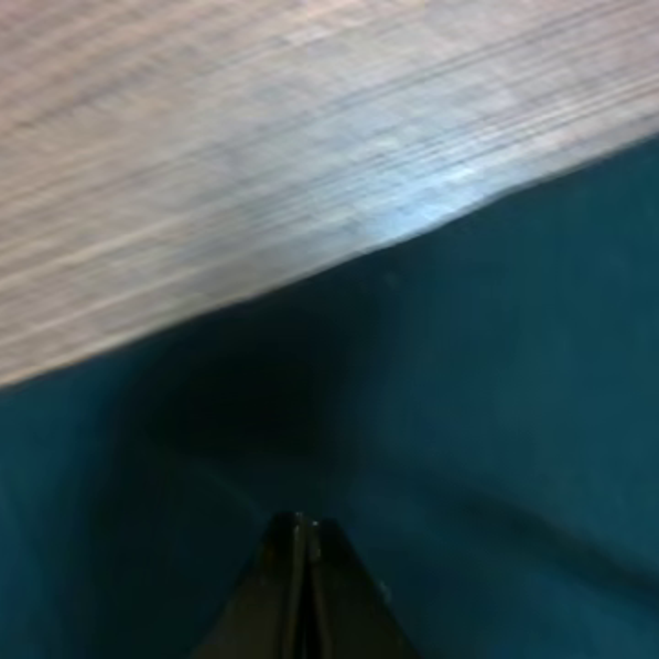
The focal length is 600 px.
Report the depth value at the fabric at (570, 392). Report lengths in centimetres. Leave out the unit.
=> 14.5
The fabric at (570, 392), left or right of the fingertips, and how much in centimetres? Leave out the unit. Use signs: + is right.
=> 6.4
